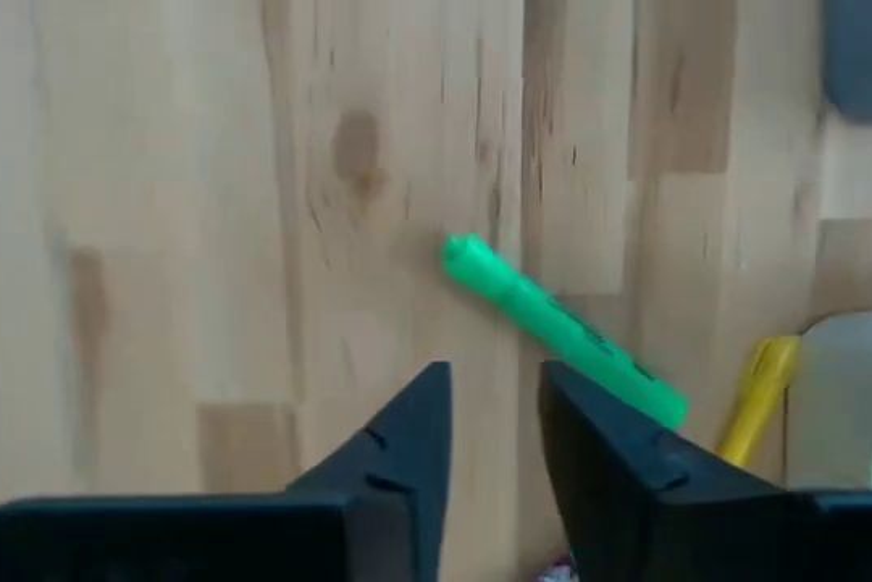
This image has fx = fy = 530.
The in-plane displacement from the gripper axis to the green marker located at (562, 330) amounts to 33mm to the right and 31mm down.
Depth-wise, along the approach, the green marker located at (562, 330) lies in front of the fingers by 92mm.
